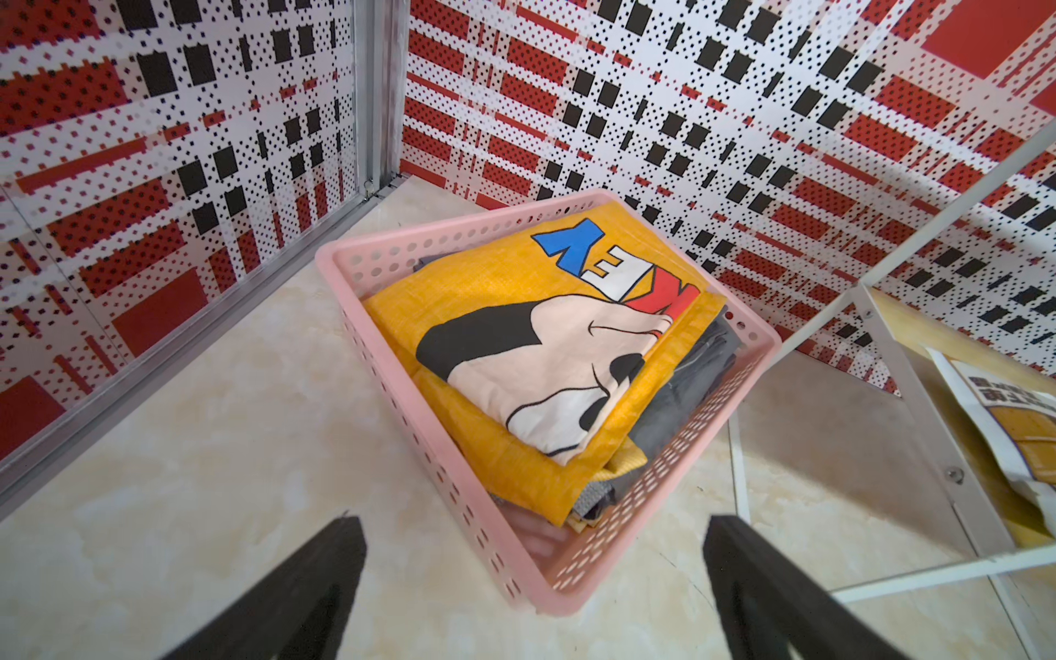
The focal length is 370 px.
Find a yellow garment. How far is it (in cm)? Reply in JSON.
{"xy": [500, 273], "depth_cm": 30.3}
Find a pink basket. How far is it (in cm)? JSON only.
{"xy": [511, 542], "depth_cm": 17.5}
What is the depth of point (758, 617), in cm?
7.6
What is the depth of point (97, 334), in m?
0.260
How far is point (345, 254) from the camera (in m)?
0.265
